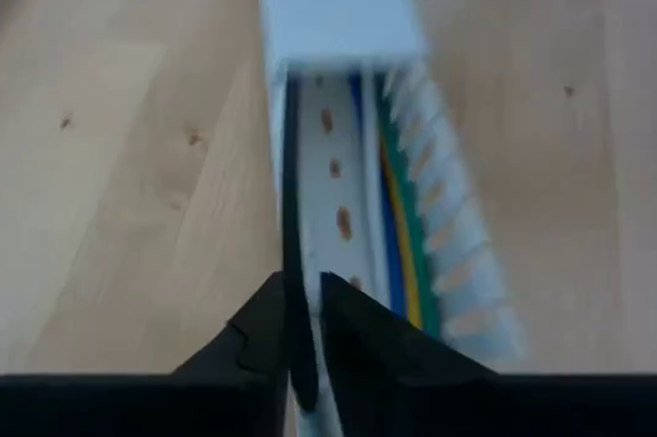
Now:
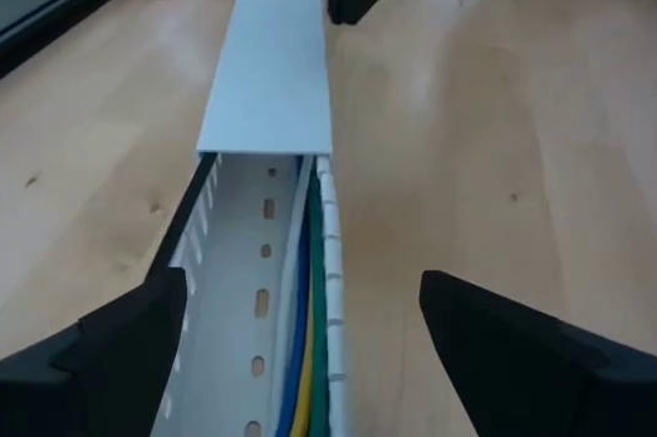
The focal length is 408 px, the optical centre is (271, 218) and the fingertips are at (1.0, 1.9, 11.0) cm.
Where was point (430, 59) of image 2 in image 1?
out of view
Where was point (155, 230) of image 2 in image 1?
[199, 163]
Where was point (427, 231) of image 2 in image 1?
[474, 139]
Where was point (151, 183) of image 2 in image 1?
[185, 112]
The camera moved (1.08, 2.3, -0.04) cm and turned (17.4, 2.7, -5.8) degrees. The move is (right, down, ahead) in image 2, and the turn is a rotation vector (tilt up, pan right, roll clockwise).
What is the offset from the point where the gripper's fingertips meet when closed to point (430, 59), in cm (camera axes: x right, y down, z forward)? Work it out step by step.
In image 1: out of view, so can't triangulate
Depth: about 28.1 cm
Right of the camera = (x - centre x) * depth / focal length = (430 - 271) * 28.1 / 408 = 11.0 cm
Down from the camera = (y - centre y) * depth / focal length = (59 - 218) * 28.1 / 408 = -11.0 cm
From the fingertips = (right, down, depth) - fingertips = (11.0, -11.0, 28.1) - (1.0, 1.9, 11.0) = (10.0, -12.9, 17.1) cm
Between the fingers? no
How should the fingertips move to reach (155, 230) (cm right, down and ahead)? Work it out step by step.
In image 1: (199, 163)
Lens distortion: small
Without the rotation = (199, 163) rotated by (-17.4, -2.7, 5.8) degrees = (178, 280)
Parallax in y = 280 - 230 = 50 px
Pixels from centre = 280 - 218 = 62 px
Depth = (focal length * move down - pixels from centre * move ahead) / parallax = (408 * 2.3 - 62 * (-0.04)) / 50 = (938.4 - (-2.48)) / 50 = 940.88 / 50 = 18.8 cm
Right of the camera = (x - centre x) * depth / focal length = (155 - 271) * 18.8 / 408 = -5.3 cm
Down from the camera = (y - centre y) * depth / focal length = (230 - 218) * 18.8 / 408 = 0.6 cm
From the fingertips = (right, down, depth) - fingertips = (-5.3, 0.6, 18.8) - (1.0, 1.9, 11.0) = (-6.3, -1.3, 7.8) cm
Between the fingers? no
